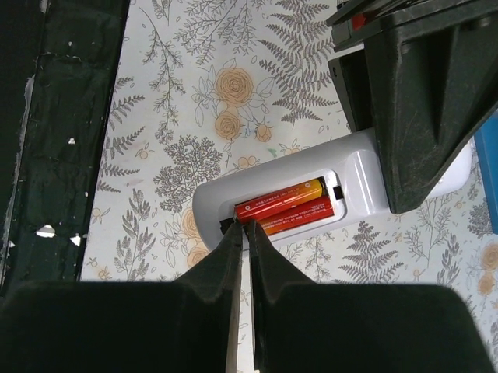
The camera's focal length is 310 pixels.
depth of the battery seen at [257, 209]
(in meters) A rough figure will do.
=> It's 0.15 m away.
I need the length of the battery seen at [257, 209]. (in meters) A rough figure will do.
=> Estimated 0.04 m.
